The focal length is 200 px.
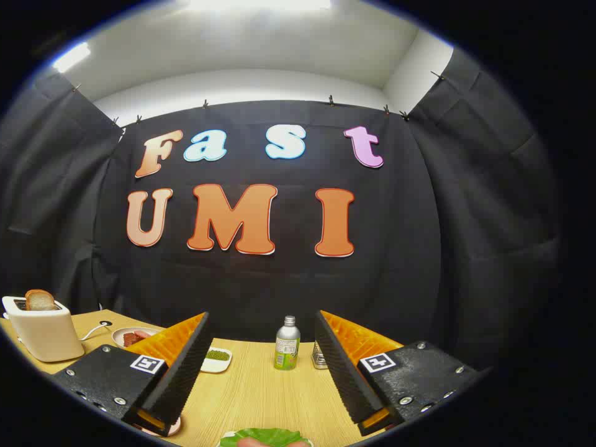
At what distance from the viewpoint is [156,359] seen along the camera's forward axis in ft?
0.170

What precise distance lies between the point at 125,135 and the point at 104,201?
24.60 inches

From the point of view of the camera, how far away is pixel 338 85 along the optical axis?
1186mm

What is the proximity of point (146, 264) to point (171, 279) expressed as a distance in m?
0.174

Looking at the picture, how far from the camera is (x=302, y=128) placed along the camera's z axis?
0.943m

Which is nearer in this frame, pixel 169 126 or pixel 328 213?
pixel 328 213

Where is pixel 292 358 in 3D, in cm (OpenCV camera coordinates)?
(0.3, 37.6, 39.5)

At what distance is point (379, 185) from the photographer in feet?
2.868

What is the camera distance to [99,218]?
2.524ft

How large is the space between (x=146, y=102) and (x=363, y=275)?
2112mm

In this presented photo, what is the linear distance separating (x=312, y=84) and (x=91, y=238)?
6.183 feet

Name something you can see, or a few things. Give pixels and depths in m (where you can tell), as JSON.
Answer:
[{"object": "green label", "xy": [287, 344], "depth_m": 0.394}, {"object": "cream toaster", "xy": [43, 335]}, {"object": "leafy greens", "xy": [265, 436]}, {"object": "wooden table", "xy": [254, 398]}, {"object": "small plate", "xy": [131, 337], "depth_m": 0.352}]

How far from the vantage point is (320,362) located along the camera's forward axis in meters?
0.399

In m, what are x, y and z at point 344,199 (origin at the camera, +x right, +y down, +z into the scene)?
(0.199, -0.115, 0.838)

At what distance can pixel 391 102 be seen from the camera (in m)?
1.184

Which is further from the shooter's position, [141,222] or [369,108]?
[369,108]

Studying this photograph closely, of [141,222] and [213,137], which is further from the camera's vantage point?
[213,137]

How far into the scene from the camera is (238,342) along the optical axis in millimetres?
545
